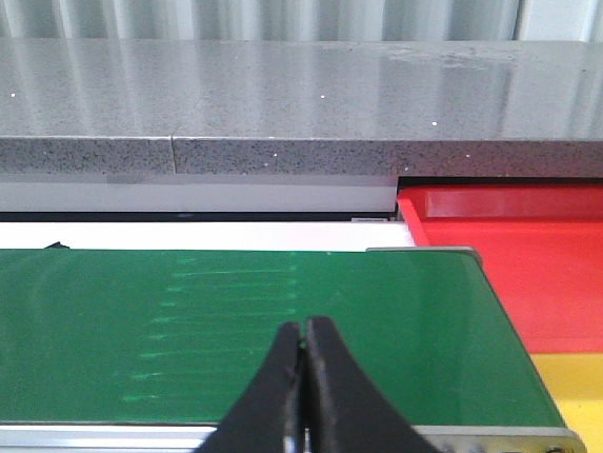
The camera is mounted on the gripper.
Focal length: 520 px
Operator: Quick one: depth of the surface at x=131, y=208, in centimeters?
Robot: About 54.9cm
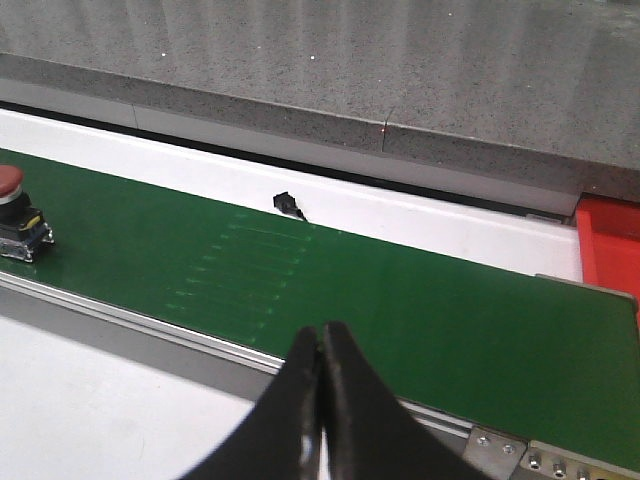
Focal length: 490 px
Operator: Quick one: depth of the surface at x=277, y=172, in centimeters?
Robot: About 64.5cm
